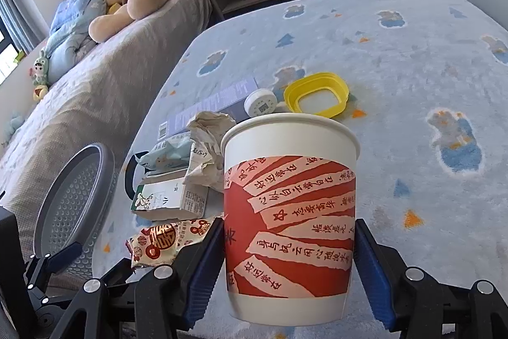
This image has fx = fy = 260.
Would the white paper cup go between two walls 2.3 centimeters apart? (Y/N)
N
i need the depth for the white paper cup
(Unit: cm) Just the number.
9.4
